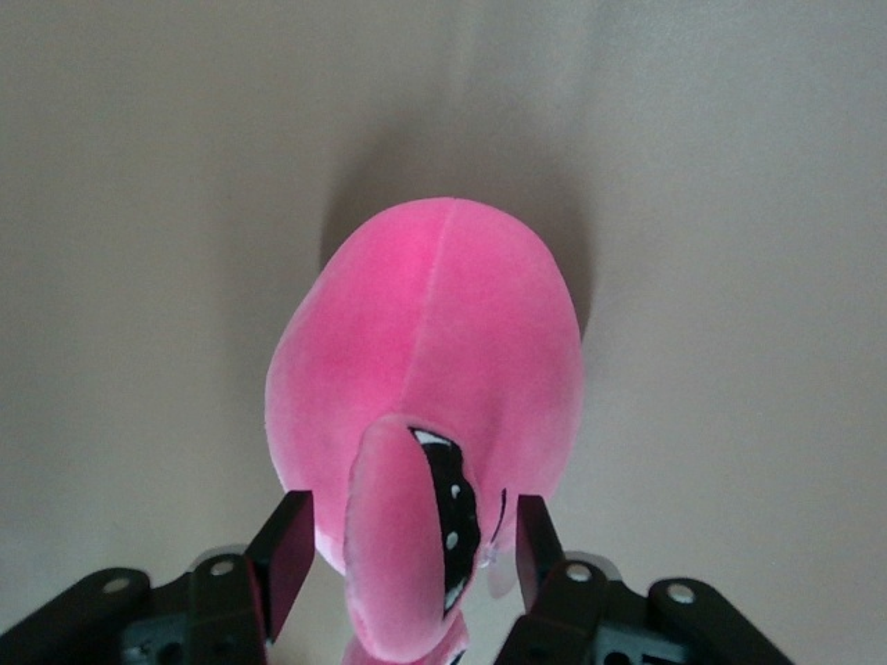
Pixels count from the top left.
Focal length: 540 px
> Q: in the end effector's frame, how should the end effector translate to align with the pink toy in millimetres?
3 mm right, 46 mm up
